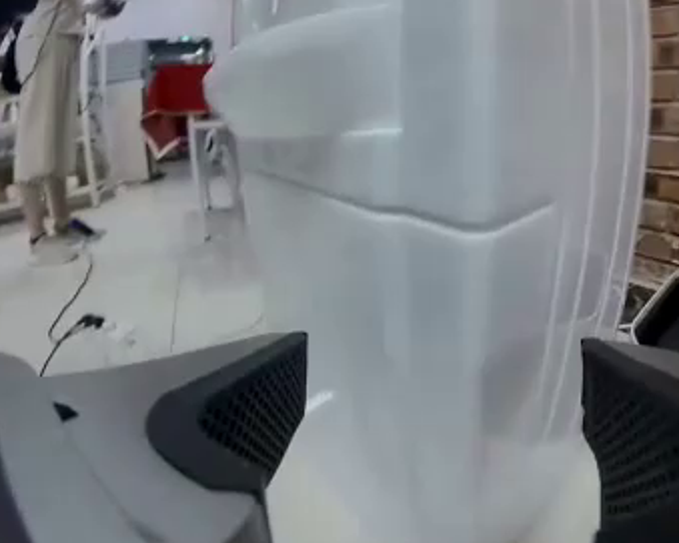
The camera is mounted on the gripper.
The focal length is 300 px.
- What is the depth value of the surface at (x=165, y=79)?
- Roughly 105.2 cm.
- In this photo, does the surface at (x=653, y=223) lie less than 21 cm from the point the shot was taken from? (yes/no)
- No.
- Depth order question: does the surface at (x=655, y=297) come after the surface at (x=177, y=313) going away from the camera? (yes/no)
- No.
